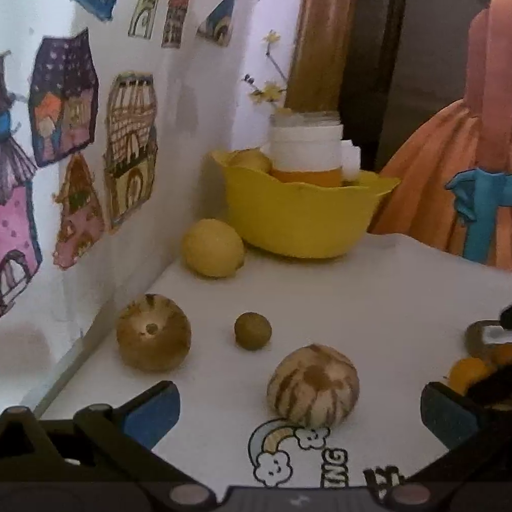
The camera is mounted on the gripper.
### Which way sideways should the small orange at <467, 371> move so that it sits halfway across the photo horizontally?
Left

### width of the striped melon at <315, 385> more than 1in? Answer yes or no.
Yes

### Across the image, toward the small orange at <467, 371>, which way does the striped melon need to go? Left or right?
Right

